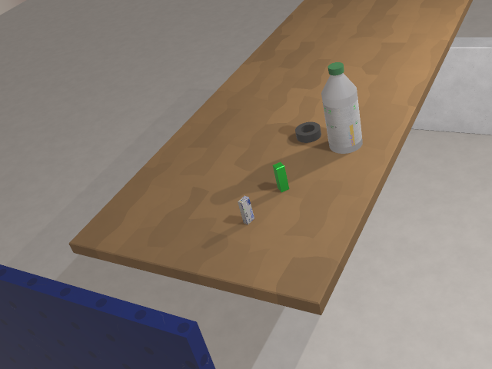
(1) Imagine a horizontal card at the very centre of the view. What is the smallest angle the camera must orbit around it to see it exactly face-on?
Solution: Around 54°
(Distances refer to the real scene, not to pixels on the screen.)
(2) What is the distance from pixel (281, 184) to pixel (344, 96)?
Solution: Around 21 centimeters
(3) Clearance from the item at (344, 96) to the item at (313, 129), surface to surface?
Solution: Around 3 centimeters
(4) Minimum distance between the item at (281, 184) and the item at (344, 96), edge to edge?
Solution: Around 14 centimeters
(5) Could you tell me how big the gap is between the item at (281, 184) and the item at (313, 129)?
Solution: Around 15 centimeters
